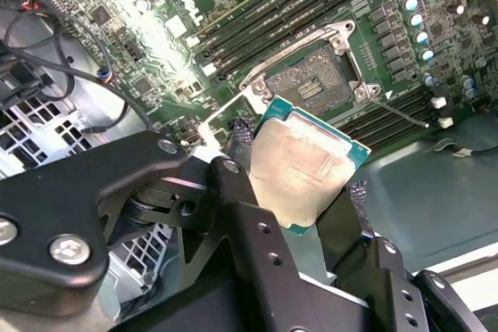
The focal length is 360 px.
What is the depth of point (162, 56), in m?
0.286
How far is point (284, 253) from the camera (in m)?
0.082
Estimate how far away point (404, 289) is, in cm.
9.6
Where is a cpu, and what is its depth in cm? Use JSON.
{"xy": [310, 178], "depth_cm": 14.6}
